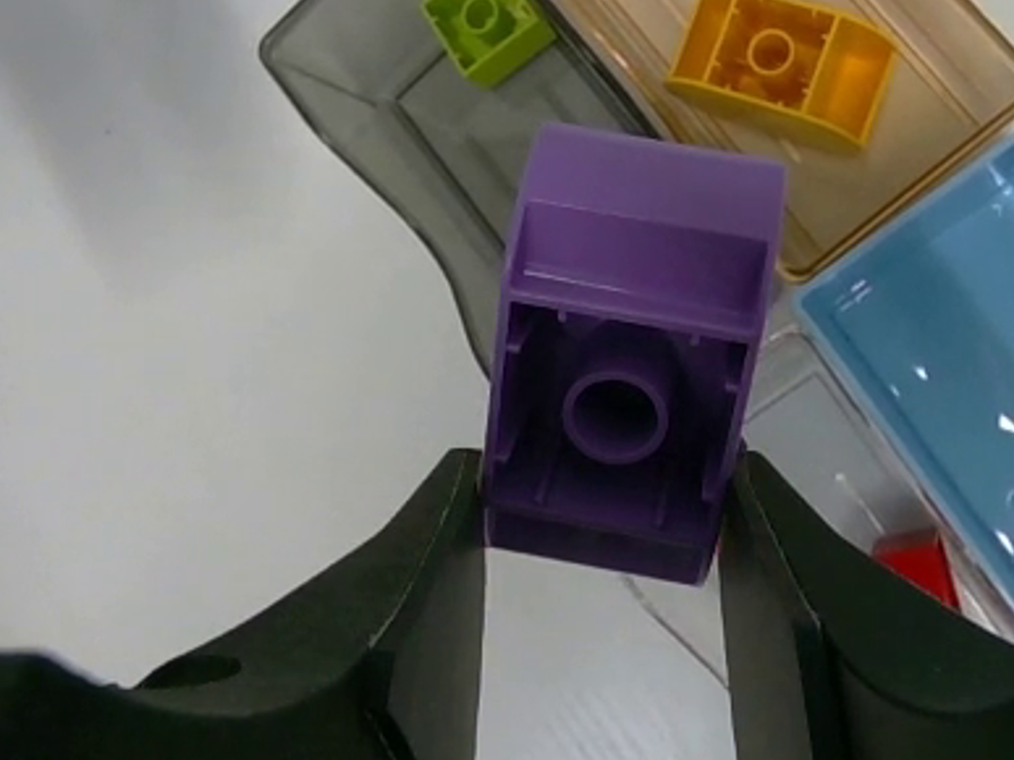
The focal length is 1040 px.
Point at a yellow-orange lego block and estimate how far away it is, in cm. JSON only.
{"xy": [776, 61], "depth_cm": 30.1}
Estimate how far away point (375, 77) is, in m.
0.368
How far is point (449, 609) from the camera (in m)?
0.104
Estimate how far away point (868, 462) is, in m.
0.321
